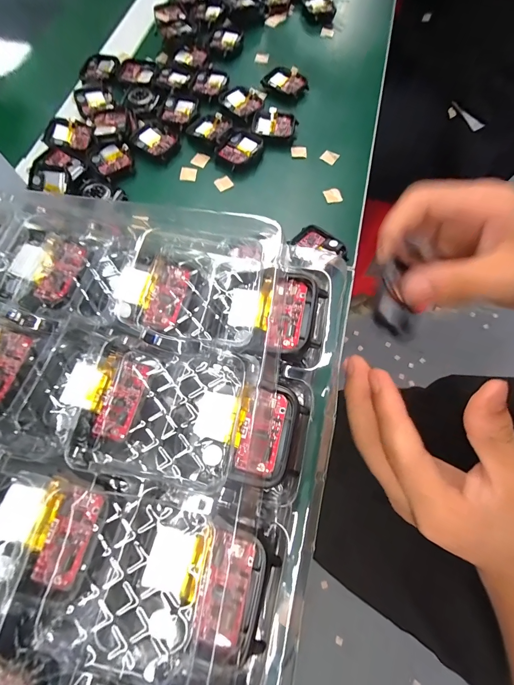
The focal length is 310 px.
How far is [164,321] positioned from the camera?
13.6 cm

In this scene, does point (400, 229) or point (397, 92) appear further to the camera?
point (397, 92)

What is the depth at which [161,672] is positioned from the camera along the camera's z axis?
0.274ft

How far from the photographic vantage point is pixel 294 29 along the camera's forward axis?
1.299ft

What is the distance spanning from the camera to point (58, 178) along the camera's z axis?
0.910 ft

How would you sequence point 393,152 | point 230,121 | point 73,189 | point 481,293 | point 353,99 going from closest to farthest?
point 481,293 < point 73,189 < point 230,121 < point 353,99 < point 393,152

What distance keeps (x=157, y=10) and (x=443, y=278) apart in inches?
19.11

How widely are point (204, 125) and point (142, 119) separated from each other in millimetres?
68

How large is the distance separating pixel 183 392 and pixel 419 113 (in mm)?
631

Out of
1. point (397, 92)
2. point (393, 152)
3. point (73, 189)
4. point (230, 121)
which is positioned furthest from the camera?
point (393, 152)

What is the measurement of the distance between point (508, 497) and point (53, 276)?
0.248 metres

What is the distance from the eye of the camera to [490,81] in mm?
478

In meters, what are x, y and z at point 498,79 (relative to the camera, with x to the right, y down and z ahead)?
(0.380, -0.414, 0.480)

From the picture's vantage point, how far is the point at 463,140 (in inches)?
20.37

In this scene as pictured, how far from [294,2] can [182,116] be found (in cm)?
24.4

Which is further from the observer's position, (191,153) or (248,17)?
(248,17)

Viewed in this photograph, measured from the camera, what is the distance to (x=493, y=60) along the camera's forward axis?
51.9 centimetres

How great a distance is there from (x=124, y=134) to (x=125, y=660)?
367 millimetres

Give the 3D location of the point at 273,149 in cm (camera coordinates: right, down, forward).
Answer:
(1.7, -19.3, 30.6)

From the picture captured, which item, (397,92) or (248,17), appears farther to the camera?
(397,92)

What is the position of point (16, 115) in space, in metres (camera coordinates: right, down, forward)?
(-0.727, -0.688, 0.926)

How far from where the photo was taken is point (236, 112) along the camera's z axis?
0.323m

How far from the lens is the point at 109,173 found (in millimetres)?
291
